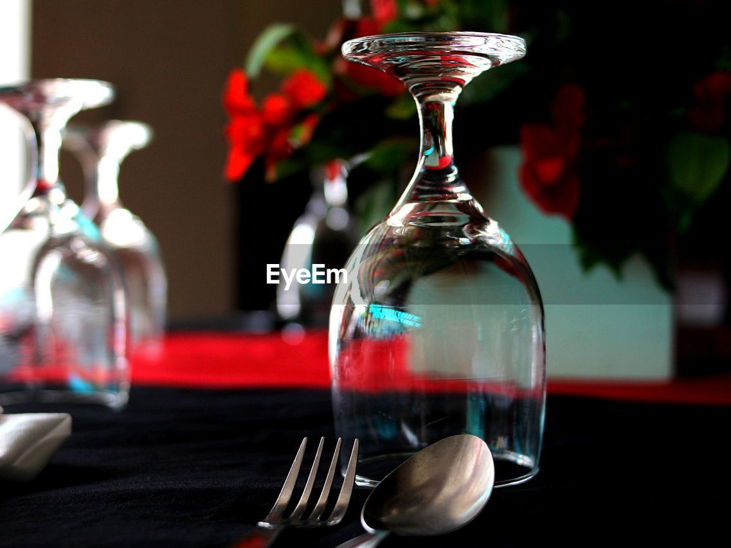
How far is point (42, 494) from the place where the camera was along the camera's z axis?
41 cm

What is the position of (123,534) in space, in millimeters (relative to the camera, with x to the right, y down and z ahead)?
(-93, 100, 348)

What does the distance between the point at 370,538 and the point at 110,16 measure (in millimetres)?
2750

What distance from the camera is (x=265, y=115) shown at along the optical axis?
820mm

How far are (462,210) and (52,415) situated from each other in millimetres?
243

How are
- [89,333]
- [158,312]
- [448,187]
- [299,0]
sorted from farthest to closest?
[299,0] > [158,312] > [89,333] > [448,187]

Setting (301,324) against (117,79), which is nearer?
(301,324)

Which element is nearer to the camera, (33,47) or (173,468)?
(173,468)

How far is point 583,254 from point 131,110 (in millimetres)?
2311

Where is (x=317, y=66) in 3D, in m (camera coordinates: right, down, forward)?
(-0.05, -0.20, 0.89)

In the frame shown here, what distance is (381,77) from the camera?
2.56ft

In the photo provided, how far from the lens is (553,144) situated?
726 millimetres

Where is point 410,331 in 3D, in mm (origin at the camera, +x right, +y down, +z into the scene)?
(23, 30, 467)

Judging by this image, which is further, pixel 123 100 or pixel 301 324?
pixel 123 100

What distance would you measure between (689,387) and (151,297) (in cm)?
65

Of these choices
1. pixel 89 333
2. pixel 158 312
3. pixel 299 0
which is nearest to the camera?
pixel 89 333

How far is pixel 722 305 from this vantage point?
3.42 ft

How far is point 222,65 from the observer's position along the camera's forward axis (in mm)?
2795

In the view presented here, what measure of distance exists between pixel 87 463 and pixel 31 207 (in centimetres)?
26

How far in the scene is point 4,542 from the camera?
0.34 meters

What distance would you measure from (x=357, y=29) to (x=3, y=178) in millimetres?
2095

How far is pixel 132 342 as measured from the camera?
1.05 metres

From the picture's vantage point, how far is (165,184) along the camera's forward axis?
9.27 feet
